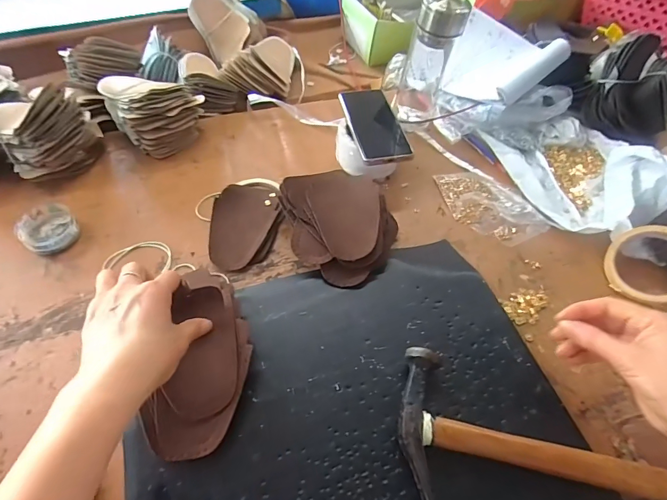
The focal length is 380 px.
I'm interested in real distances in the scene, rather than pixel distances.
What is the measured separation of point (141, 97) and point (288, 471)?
0.519 m

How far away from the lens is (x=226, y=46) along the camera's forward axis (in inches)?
29.35

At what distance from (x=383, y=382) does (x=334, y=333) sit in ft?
0.238

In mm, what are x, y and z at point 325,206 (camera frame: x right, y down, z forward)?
(-10, -55, 478)

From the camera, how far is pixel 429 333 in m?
0.416

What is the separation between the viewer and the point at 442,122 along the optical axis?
25.38 inches

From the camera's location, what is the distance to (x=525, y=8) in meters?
0.877

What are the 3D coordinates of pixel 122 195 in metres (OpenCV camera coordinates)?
(-0.309, -0.080, 0.555)

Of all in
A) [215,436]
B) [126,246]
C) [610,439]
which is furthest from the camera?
[126,246]

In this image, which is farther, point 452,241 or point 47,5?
point 47,5

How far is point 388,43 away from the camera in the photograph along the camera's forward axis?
780mm

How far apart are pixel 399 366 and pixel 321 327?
0.305 feet

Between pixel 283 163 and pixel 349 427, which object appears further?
pixel 283 163

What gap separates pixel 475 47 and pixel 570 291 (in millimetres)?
449

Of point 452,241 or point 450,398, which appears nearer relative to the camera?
point 450,398

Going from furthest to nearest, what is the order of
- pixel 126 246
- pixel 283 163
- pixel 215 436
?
pixel 283 163
pixel 126 246
pixel 215 436

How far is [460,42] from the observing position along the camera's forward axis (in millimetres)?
668

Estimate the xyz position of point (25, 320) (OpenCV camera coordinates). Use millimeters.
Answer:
(-354, 81, 435)

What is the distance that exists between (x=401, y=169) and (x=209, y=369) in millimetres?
407

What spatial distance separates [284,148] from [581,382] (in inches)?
20.27

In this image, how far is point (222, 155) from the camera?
607mm

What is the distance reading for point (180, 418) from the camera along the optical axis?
1.112 feet

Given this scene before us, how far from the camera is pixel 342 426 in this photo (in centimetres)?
36.0
